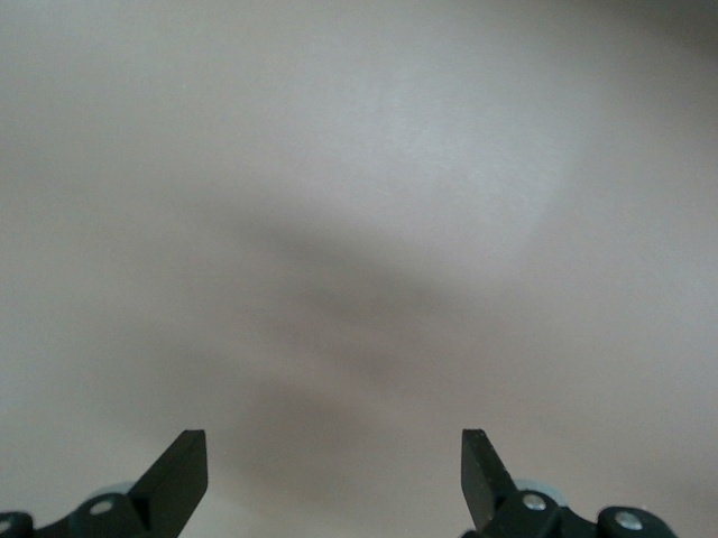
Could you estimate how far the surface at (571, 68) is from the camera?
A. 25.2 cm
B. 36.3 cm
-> B.
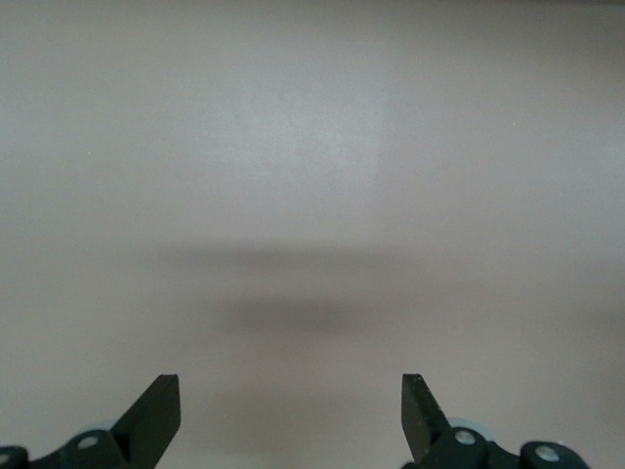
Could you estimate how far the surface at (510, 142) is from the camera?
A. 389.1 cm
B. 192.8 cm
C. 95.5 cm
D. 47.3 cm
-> D.
